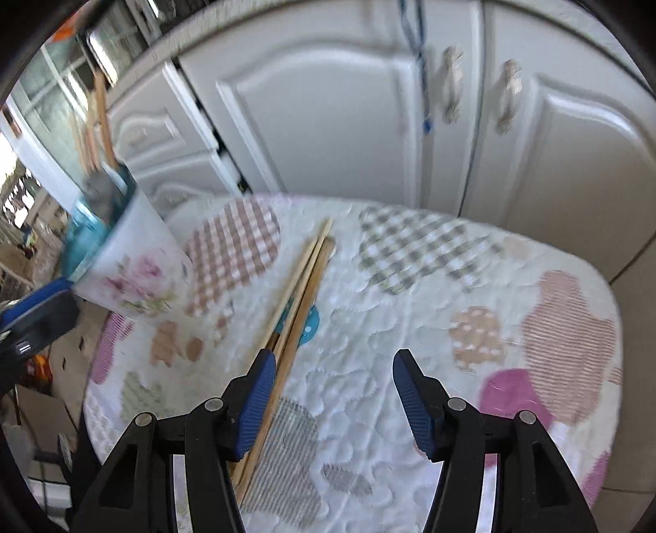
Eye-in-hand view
Is distance camera to the point at <222, 234> smaller than 10 cm? Answer yes or no. No
Estimate how far the point at <389, 488> lies from the point at <368, 228> in the physical scene. No need to be exact. Tell me briefly. Close to 21 cm.
What's the distance to the point at <222, 285> from the camera position? No need to be exact. Tell me briefly. 23 cm, roughly.
